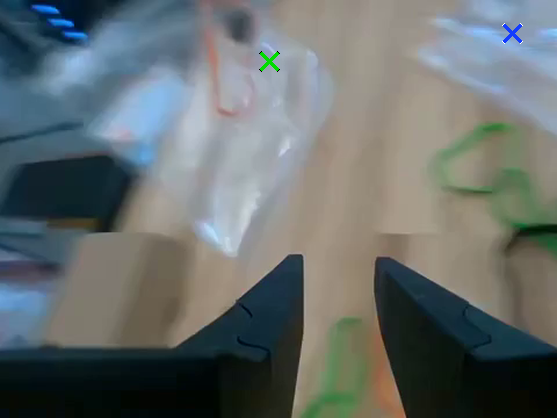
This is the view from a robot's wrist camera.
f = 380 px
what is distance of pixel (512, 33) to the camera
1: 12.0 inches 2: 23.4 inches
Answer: 1
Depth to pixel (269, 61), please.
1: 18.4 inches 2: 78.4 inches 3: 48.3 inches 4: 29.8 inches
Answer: 1
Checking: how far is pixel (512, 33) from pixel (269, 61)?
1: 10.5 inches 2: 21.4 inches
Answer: 1
